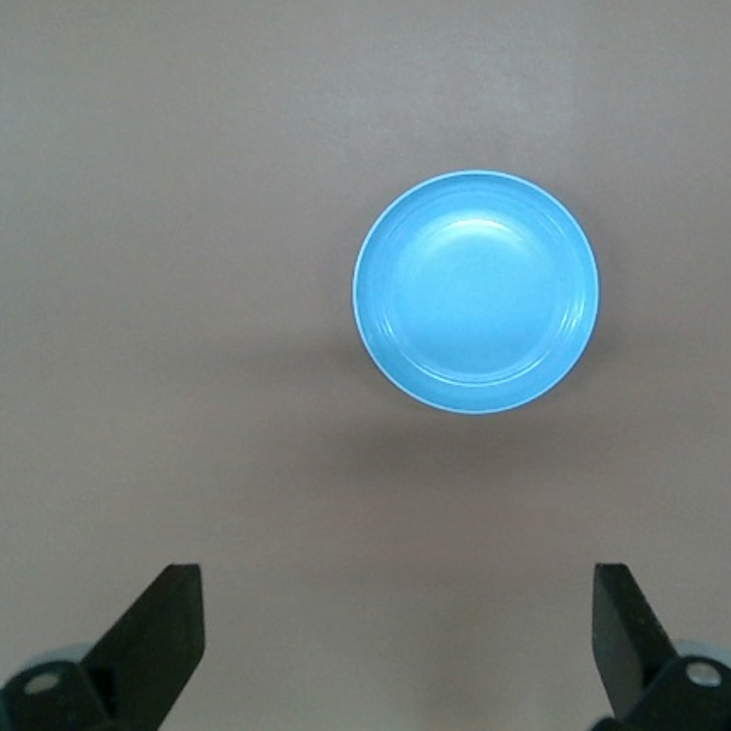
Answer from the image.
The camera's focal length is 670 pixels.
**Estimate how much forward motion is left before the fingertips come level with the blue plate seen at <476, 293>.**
I'd say 39.2 cm.

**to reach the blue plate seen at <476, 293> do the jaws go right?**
yep

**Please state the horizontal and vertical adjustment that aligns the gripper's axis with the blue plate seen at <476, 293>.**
Move 3.8 cm to the right and 5.6 cm up.

